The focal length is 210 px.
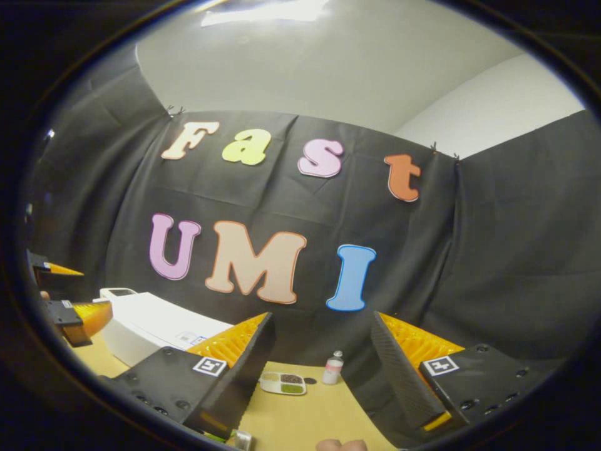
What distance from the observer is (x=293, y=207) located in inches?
32.66

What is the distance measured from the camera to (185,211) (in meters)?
0.81

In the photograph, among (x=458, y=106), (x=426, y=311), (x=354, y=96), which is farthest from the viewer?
(x=354, y=96)

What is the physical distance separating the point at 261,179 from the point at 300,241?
13.60 inches

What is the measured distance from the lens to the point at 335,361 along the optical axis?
1.906ft

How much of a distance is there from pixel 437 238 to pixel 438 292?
11.55 inches

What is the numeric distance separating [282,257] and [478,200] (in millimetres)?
920

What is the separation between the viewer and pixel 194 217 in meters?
0.80

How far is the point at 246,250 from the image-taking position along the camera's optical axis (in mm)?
780

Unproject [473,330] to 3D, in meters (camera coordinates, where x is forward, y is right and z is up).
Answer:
(0.449, 0.650, -0.466)

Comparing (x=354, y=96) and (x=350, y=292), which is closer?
(x=350, y=292)

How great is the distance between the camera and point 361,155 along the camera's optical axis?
0.89 metres

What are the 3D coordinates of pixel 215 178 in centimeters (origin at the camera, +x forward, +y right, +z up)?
(84.7, -39.9, 24.5)

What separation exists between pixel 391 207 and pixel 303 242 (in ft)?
1.42

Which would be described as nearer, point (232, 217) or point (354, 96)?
point (232, 217)

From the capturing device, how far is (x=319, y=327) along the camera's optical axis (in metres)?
0.74

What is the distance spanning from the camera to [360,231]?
817 mm

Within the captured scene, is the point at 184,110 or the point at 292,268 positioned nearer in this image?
the point at 292,268

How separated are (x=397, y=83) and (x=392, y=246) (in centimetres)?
173.5

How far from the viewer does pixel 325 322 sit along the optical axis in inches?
29.52

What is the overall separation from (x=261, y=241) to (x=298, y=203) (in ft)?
0.77

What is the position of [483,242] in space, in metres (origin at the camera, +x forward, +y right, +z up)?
(0.564, 0.742, -0.077)

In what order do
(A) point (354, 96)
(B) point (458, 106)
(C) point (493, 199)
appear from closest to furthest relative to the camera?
(C) point (493, 199), (B) point (458, 106), (A) point (354, 96)
